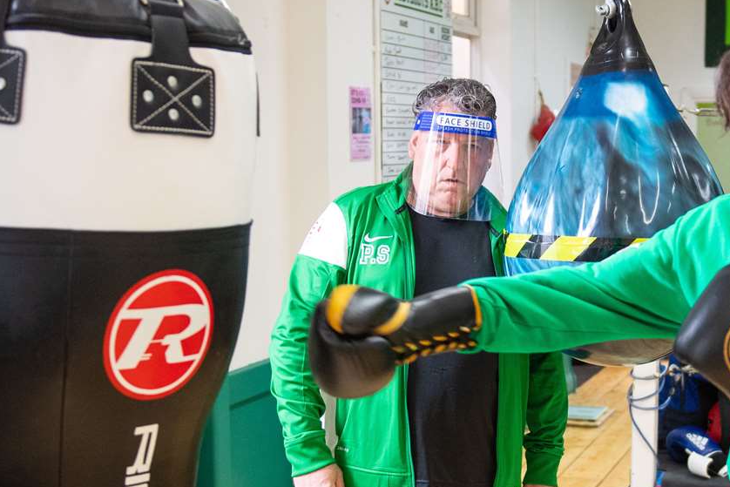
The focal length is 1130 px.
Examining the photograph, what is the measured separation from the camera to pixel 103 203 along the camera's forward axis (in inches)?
46.1

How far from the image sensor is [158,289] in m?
1.21

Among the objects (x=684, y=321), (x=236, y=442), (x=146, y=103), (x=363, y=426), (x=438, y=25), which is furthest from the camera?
(x=438, y=25)

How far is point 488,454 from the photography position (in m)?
2.10

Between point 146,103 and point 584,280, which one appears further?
point 584,280

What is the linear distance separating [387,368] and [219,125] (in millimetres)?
360

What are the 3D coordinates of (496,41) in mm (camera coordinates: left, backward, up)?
(-654, -5658, 1005)

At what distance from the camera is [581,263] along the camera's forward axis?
159 cm

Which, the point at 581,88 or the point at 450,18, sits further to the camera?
the point at 450,18

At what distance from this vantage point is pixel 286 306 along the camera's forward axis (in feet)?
7.17

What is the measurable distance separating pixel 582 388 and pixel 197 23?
5.62 m

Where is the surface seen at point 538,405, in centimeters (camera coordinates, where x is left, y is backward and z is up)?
(-35, -225, -33)

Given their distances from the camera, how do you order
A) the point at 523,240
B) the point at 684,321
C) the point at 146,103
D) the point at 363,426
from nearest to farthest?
the point at 146,103 < the point at 684,321 < the point at 523,240 < the point at 363,426

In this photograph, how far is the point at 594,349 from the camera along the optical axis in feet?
5.28

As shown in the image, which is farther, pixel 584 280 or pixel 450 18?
pixel 450 18

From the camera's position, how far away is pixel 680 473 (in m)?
3.27

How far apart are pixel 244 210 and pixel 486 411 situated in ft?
3.06

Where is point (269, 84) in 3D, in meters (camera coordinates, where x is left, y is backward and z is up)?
(0.29, -3.61, 0.49)

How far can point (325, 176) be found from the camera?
3.66 m

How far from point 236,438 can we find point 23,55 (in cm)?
242

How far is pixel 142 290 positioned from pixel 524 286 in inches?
20.7

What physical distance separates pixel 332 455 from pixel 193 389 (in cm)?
89

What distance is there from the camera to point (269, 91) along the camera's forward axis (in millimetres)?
3616
